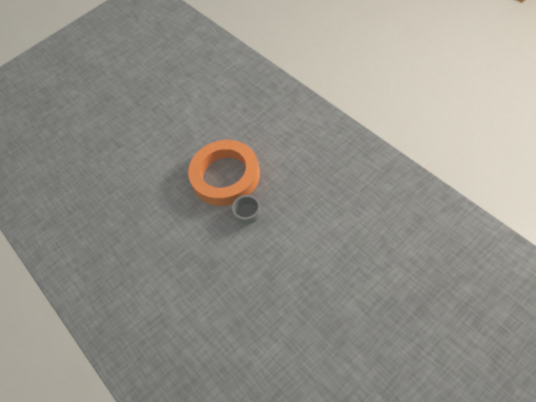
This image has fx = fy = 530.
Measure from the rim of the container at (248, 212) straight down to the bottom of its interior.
18 millimeters
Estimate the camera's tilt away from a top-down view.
32°
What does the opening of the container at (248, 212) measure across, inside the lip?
37 millimeters
